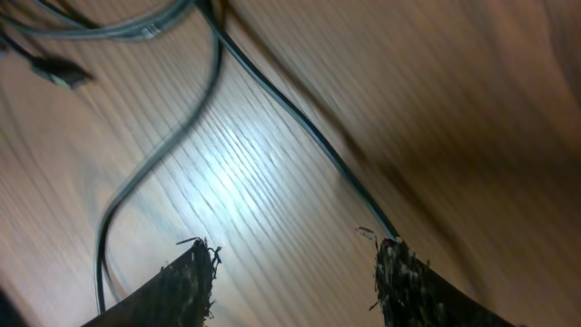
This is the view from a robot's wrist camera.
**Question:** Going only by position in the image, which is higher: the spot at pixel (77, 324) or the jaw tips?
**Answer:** the jaw tips

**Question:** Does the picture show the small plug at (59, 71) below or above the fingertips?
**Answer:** above

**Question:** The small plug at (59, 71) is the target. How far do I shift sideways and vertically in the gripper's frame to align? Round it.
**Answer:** left 14 cm / up 5 cm

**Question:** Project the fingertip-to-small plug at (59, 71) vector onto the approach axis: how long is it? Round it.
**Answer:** approx. 11 cm

